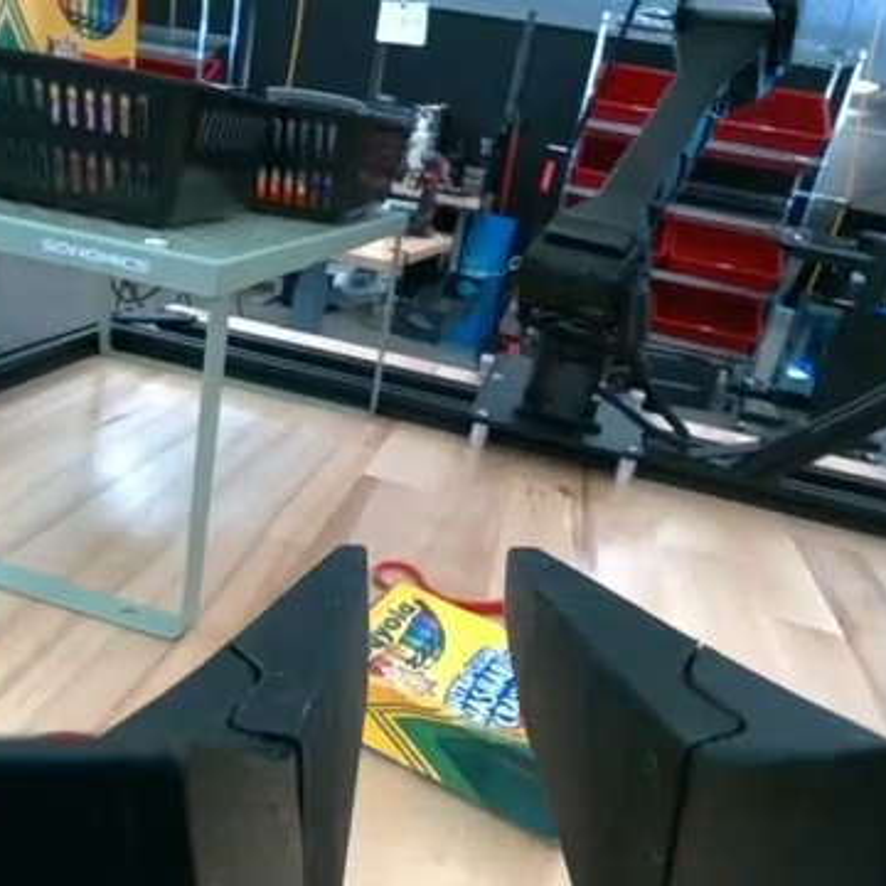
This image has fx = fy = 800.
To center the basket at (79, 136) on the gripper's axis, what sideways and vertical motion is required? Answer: Left by 118 mm / up by 64 mm.
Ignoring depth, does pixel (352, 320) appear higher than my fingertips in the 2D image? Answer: Yes.
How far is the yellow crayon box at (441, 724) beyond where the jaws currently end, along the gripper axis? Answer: Approx. 123 mm.
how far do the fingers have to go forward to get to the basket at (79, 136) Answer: Approx. 218 mm.
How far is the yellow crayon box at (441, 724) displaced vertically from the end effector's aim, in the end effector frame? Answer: Down by 122 mm.
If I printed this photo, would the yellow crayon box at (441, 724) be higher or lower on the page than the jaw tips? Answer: Lower.
